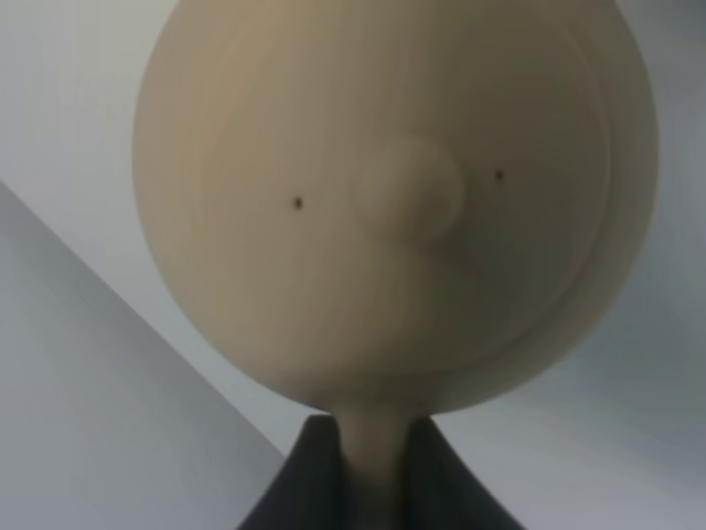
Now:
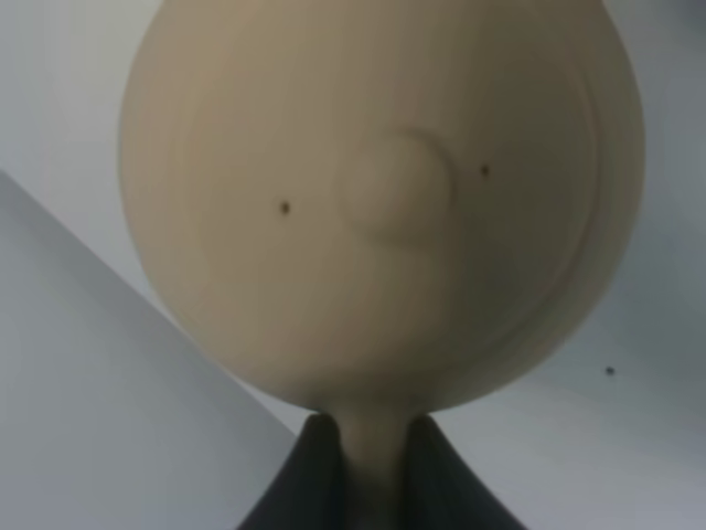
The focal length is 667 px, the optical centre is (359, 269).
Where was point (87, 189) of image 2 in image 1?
[22, 128]
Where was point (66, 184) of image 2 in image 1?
[0, 122]
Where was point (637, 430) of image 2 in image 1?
[588, 405]
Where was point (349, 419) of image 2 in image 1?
moved
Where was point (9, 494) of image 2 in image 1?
out of view
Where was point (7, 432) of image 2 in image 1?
out of view
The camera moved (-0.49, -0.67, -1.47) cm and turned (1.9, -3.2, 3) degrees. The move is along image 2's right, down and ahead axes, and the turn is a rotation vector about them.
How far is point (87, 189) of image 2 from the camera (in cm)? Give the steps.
Match in image 1: (22, 128)
Lens distortion: small
With the camera's turn undone = (22, 128) rotated by (-1.9, 3.2, -3) degrees = (63, 171)
Disparity in x = 63 - 87 = -24 px
Pixels from centre = 63 - 359 = -296 px
Depth = (focal length * move right - pixels from centre * move ahead) / disparity = (667 * (-0.49) - (-296) * (-1.47)) / (-24) = (-326.83 - 435.12) / (-24) = -761.95 / (-24) = 31.7 cm
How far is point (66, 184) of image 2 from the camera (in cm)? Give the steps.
Match in image 1: (0, 122)
Lens distortion: small
With the camera's turn undone = (0, 122) rotated by (-1.9, 3.2, -3) degrees = (42, 166)
Disparity in x = 42 - 66 = -24 px
Pixels from centre = 42 - 359 = -317 px
Depth = (focal length * move right - pixels from centre * move ahead) / disparity = (667 * (-0.49) - (-317) * (-1.47)) / (-24) = (-326.83 - 465.99) / (-24) = -792.82 / (-24) = 33.0 cm
